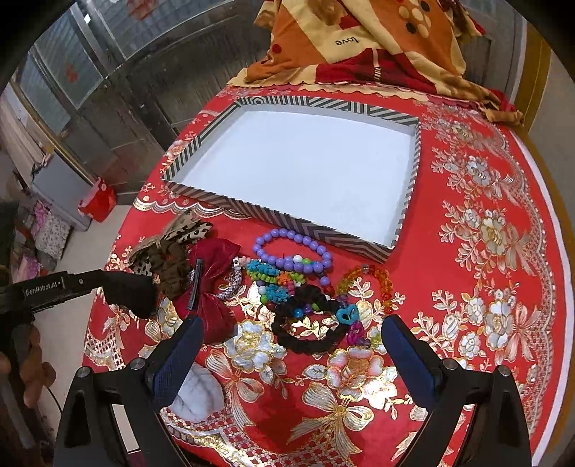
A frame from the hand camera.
Q: Is point (354,318) in excess of 0.08m from the lens? True or false?
A: True.
Q: what is distance of point (377,313) to the camera
(Unit: meters) No need to be exact.
A: 0.19
Q: depth of point (372,100)
(Unit: meters) No need to be exact.
A: 0.33
Q: How much distance lies between point (158,123) and point (372,100), point to point in meters? No need to be exact.
A: 1.18
Q: Point (352,381) — depth in meters? No need to be exact.
A: 0.17
Q: What is the true 3D distance from point (354,318) to point (315,342) in meters? No need to be exact.
A: 0.04
Q: Does the gap between the lens and point (315,342) exceed 0.11m? True or false?
A: True.
